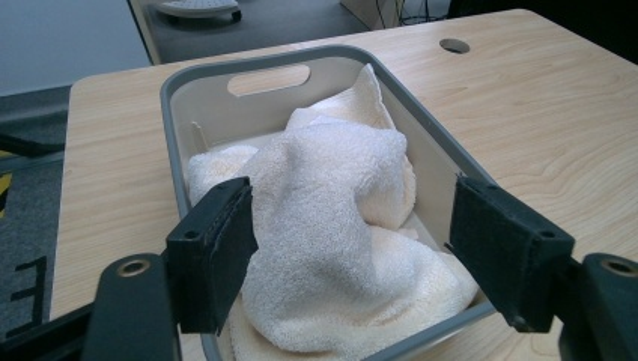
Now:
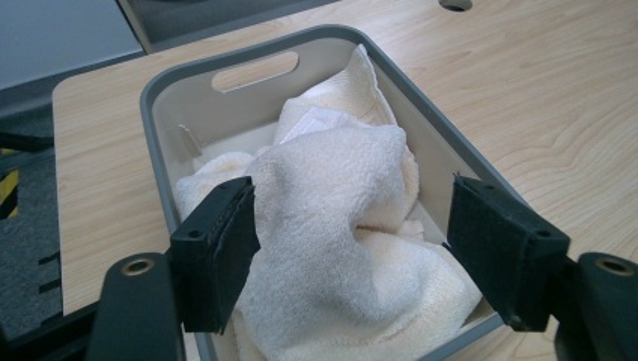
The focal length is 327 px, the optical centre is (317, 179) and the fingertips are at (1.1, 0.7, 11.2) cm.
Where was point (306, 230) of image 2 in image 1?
[314, 198]
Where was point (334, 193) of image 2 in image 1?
[342, 168]
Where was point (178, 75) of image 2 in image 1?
[197, 74]
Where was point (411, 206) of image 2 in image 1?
[407, 215]
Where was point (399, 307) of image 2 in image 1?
[395, 287]
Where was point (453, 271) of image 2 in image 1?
[447, 267]
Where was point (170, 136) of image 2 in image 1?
[184, 130]
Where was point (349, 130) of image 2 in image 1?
[357, 125]
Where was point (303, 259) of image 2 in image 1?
[308, 226]
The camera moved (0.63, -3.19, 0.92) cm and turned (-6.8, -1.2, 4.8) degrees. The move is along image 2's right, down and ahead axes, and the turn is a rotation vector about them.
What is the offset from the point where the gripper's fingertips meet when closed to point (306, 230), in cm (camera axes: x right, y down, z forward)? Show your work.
Match in image 1: (314, 198)
Lens distortion: small
With the camera's turn undone = (314, 198) rotated by (6.8, 1.2, -4.8) degrees = (321, 159)
Shift in y = 159 - 230 = -71 px
Pixels from centre = 159 - 179 = -20 px
Depth = (focal length · move down - pixels from centre · move ahead) / shift = (327 · (-3.19) - (-20) · 0.92) / (-71) = (-1043.13 - (-18.4)) / (-71) = -1024.73 / (-71) = 14.4 cm
Right of the camera = (x - centre x) · depth / focal length = (306 - 317) · 14.4 / 327 = -0.5 cm
Down from the camera = (y - centre y) · depth / focal length = (230 - 179) · 14.4 / 327 = 2.2 cm
Offset = (right, down, depth) - fingertips = (-0.5, 2.2, 14.4) - (1.1, 0.7, 11.2) = (-1.6, 1.5, 3.2) cm
Between the fingers? no
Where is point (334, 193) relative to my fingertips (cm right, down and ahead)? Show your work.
Match in image 1: (342, 168)
Lens distortion: small
With the camera's turn undone = (342, 168) rotated by (6.8, 1.2, -4.8) degrees = (347, 126)
Shift in y = 126 - 193 = -67 px
Pixels from centre = 126 - 179 = -53 px
Depth = (focal length · move down - pixels from centre · move ahead) / shift = (327 · (-3.19) - (-53) · 0.92) / (-67) = (-1043.13 - (-48.76)) / (-67) = -994.37 / (-67) = 14.8 cm
Right of the camera = (x - centre x) · depth / focal length = (334 - 317) · 14.8 / 327 = 0.8 cm
Down from the camera = (y - centre y) · depth / focal length = (193 - 179) · 14.8 / 327 = 0.6 cm
Offset = (right, down, depth) - fingertips = (0.8, 0.6, 14.8) - (1.1, 0.7, 11.2) = (-0.3, -0.1, 3.6) cm
Between the fingers? no
